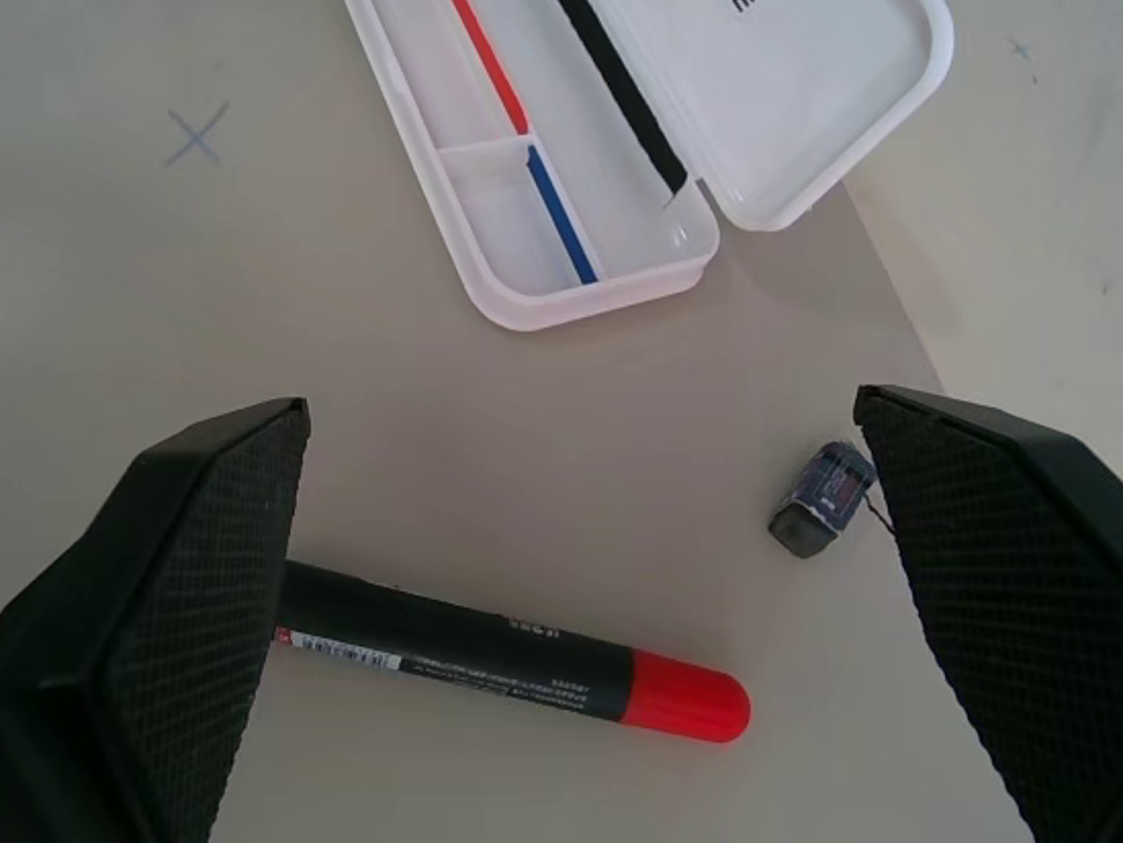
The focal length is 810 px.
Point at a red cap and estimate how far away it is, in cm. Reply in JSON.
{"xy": [688, 696], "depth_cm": 19.1}
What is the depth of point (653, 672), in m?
0.191
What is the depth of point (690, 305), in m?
0.262
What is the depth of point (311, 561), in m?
0.200
